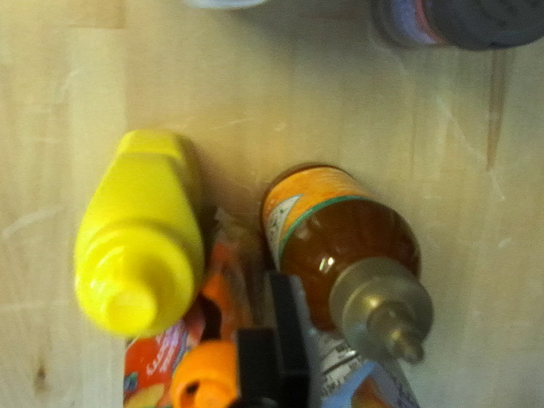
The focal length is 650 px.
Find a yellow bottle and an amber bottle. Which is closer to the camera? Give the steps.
Yellow bottle: at (139, 242), depth ≈ 21.6 cm
Amber bottle: at (340, 237), depth ≈ 24.2 cm
Depths: 21.6 < 24.2
Closer: yellow bottle
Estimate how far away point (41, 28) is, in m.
0.318
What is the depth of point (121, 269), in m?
0.208
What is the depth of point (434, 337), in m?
0.385
